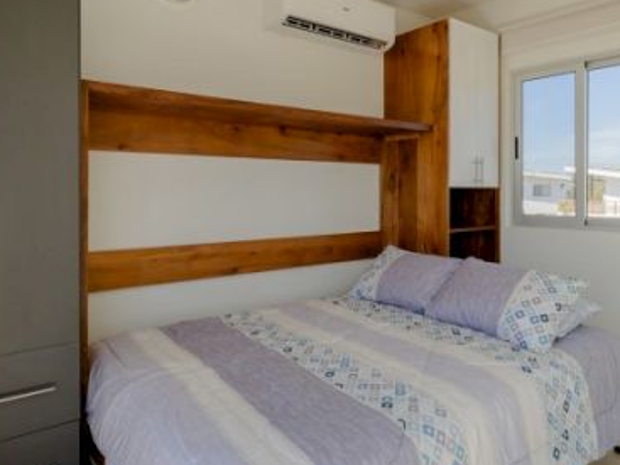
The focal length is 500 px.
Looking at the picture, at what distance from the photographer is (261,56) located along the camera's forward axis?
2.95 metres

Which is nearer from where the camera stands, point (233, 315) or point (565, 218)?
point (233, 315)

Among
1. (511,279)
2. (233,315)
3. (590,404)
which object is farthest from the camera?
(233,315)

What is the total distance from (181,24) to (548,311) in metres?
2.26

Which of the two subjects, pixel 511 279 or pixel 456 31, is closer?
pixel 511 279

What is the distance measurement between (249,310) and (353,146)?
4.22ft

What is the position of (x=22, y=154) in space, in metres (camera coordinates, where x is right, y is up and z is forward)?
(-0.99, 0.27, 1.84)

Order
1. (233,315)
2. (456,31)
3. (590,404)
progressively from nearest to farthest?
1. (590,404)
2. (233,315)
3. (456,31)

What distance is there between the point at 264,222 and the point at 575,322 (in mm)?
1741

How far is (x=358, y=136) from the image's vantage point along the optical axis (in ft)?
11.2

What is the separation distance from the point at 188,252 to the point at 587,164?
247 centimetres

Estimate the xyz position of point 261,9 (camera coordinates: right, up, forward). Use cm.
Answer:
(-27, 128, 293)

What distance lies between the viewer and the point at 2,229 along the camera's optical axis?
1.82 metres

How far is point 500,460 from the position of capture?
1.50 metres

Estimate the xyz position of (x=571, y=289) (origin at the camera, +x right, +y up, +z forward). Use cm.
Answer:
(114, -25, 210)

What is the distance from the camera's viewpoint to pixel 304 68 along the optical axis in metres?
3.14

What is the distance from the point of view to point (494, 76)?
3.39m

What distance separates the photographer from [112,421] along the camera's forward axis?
1.75 meters

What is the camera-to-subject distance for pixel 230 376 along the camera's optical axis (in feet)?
5.86

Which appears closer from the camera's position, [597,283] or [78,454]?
[78,454]

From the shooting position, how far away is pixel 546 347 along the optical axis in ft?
6.34

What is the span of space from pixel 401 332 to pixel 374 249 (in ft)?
4.46

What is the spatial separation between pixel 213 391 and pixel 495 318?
1.22 metres
